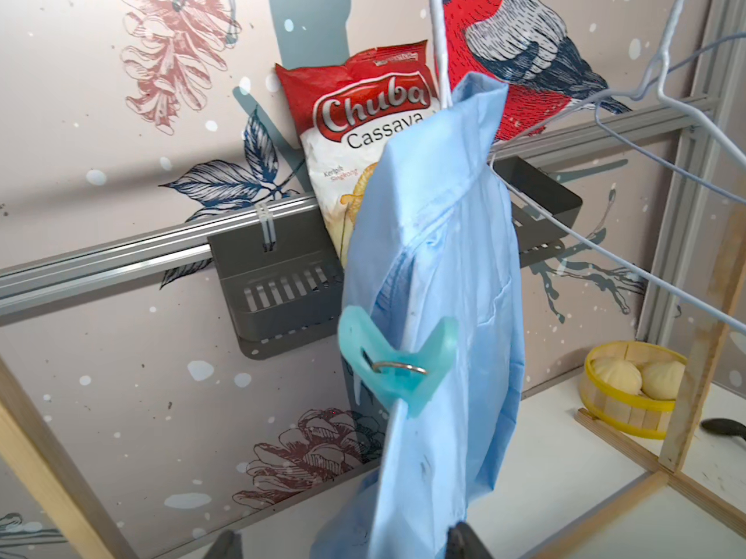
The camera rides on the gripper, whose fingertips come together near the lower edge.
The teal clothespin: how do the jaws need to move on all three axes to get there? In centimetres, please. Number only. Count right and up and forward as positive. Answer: [1.9, 2.1, 3.6]
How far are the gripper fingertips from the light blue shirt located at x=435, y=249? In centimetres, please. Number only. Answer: 10.0
